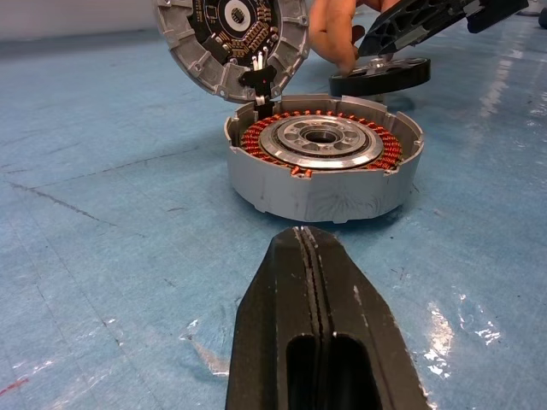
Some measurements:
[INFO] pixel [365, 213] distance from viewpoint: 140 millimetres.
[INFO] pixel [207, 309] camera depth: 114 millimetres.
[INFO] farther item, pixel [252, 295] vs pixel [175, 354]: Pixel [175, 354].
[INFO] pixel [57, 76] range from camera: 344 millimetres.
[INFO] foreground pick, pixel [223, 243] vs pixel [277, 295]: Pixel [277, 295].
